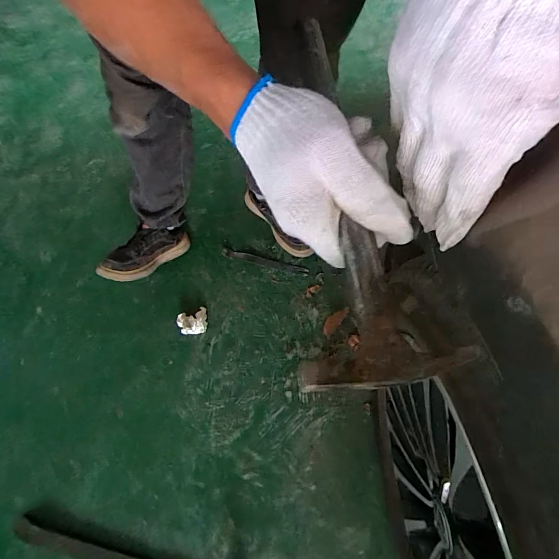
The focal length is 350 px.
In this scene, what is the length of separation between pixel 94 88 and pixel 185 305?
87.0cm

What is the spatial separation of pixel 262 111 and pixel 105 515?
2.761 ft

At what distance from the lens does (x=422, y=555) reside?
603 mm

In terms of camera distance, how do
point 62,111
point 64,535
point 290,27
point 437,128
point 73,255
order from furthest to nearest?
point 62,111 → point 73,255 → point 64,535 → point 290,27 → point 437,128

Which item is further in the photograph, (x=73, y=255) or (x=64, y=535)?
(x=73, y=255)

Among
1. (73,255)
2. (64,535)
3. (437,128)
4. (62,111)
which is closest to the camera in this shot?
(437,128)

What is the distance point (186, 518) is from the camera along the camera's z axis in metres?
0.705

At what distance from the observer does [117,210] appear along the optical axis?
1.055 metres

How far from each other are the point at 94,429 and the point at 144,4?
32.16 inches

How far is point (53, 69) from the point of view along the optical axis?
1.246 m

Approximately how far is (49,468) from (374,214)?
902 mm

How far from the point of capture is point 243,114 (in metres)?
0.227

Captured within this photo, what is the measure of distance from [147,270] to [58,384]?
349 mm

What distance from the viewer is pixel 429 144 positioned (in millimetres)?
183

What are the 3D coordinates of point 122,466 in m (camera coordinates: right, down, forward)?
(-0.346, 0.410, 0.742)

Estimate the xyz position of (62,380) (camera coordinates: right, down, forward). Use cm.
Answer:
(-53.0, 24.5, 82.5)

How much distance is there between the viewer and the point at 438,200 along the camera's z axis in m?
0.210

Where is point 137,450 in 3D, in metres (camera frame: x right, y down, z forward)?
(-0.315, 0.379, 0.751)

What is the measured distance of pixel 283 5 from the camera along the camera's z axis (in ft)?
1.593

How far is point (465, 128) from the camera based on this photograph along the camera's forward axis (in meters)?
0.161

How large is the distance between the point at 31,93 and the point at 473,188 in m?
1.555

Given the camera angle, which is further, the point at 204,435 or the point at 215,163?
the point at 215,163
